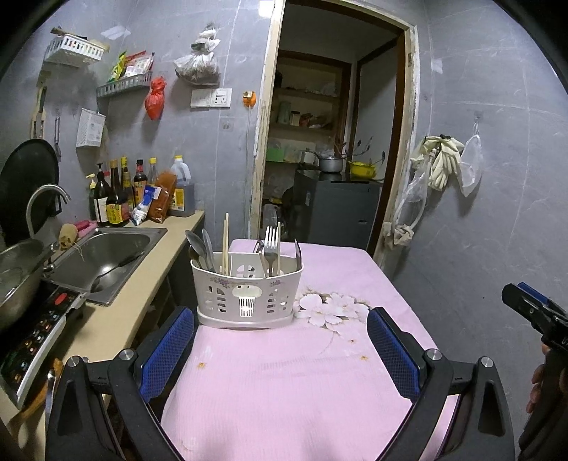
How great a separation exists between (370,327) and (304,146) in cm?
225.7

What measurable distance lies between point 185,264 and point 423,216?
1.247 meters

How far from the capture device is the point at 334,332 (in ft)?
1.286

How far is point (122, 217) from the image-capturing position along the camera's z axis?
69.0 centimetres

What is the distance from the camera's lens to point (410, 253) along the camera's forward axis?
105.2 cm

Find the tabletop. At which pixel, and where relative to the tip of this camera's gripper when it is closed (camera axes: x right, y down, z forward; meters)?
(284, 382), offset (0.007, 0.173, 0.158)

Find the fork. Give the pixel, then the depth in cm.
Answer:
(271, 244), 39.1 cm

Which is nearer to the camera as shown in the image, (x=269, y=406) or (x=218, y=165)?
(x=269, y=406)

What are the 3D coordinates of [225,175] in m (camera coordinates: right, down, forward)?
(-0.234, -0.306, 0.884)

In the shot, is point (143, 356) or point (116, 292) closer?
point (143, 356)

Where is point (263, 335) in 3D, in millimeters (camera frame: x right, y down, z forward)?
(-31, 163, 379)

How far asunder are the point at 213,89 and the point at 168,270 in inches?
28.73

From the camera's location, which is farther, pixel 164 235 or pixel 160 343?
pixel 164 235

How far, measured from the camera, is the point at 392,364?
0.249 feet

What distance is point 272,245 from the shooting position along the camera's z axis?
0.389 meters

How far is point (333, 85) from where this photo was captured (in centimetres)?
174.7

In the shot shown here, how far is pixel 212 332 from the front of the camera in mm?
368

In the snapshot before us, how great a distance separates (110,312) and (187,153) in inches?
28.33

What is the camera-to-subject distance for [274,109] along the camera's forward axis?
6.142 feet

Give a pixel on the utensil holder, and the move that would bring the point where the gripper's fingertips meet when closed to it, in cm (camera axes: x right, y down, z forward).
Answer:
[247, 290], offset (-5.2, 3.5, 21.0)
